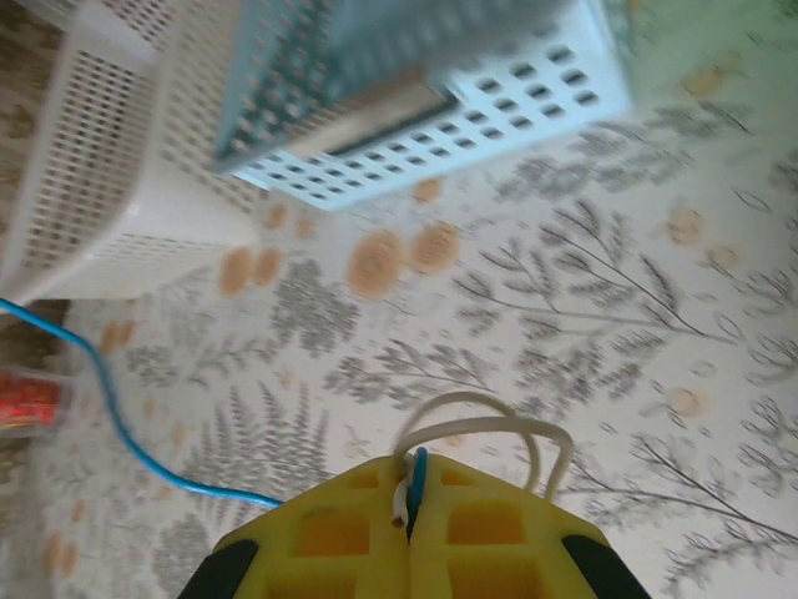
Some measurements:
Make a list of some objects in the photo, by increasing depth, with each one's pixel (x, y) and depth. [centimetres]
light blue plastic basket: [520, 74], 18.8 cm
red packet: [31, 402], 48.4 cm
white plastic basket: [120, 197], 49.1 cm

